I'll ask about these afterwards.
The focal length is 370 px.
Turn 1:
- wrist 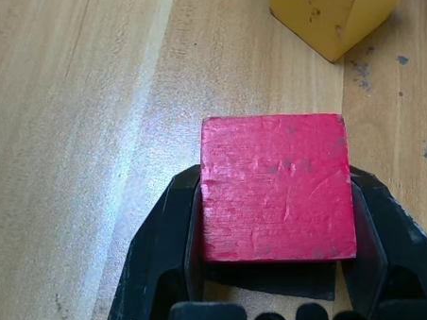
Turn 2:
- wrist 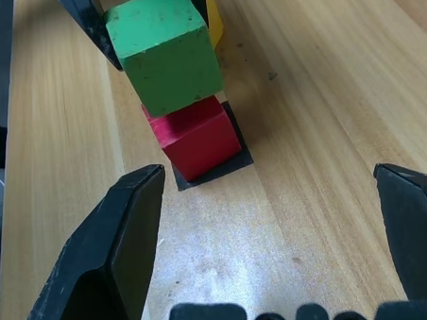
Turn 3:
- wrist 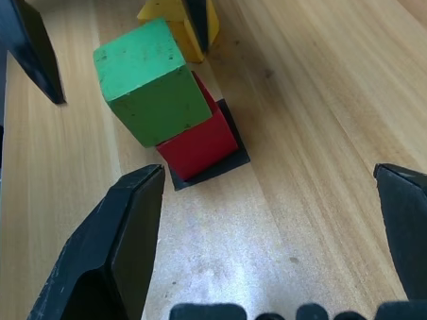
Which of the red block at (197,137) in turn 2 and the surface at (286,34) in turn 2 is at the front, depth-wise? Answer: red block at (197,137) in turn 2
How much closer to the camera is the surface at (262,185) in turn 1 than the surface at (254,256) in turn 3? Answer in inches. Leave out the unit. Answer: 3
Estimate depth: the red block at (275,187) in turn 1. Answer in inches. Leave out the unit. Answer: 4
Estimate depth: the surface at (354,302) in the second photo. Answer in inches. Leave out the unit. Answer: 7
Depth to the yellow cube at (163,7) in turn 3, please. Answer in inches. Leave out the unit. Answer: 10
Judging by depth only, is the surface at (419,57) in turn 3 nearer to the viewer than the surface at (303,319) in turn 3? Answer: No
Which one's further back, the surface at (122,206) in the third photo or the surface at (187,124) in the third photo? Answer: surface at (187,124) in the third photo
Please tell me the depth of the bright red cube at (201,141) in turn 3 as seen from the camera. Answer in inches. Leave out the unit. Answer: 8
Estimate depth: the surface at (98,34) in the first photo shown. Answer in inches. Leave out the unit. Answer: 7
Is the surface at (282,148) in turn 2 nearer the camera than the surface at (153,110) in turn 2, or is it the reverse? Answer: surface at (153,110) in turn 2
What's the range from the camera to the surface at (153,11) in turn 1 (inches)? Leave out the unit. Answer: 7
